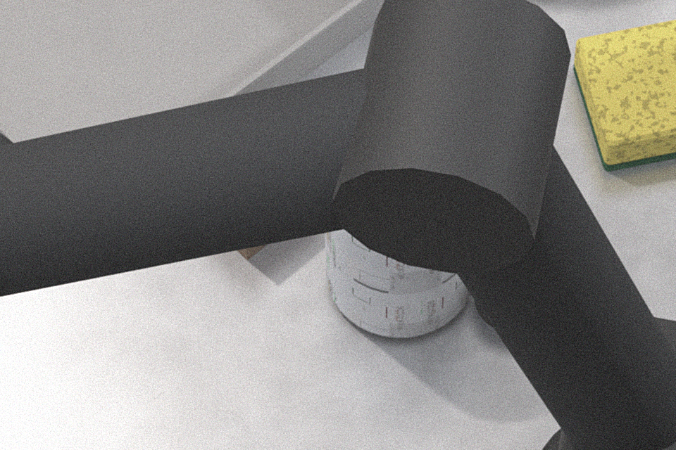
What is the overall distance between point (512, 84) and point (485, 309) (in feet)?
0.436

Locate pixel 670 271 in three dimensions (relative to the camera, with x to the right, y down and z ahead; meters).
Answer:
(0.166, 0.023, 1.503)

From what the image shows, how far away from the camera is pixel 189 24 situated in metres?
1.573

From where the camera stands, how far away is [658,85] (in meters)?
1.522

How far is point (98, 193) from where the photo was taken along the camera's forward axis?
3.808 feet

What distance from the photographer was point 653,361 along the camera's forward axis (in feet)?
4.165

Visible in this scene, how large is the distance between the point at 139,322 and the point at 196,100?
129mm

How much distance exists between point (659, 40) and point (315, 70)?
0.178 m

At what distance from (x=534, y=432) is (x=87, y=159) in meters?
0.374

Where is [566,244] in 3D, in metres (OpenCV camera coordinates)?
(0.090, 0.008, 1.184)

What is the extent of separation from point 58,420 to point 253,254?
131 millimetres

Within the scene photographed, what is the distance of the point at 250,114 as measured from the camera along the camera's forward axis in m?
1.149

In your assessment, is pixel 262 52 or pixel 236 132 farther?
pixel 262 52

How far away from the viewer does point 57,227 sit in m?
1.167

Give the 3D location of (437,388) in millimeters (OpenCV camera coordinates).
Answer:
(49, 80, 1473)

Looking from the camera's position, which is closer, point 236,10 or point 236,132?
point 236,132

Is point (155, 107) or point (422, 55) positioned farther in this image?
point (155, 107)

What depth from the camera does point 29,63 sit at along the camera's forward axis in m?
1.563

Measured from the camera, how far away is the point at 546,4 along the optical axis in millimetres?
1581

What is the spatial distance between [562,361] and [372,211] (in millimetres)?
145

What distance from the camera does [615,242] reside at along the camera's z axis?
1.511m
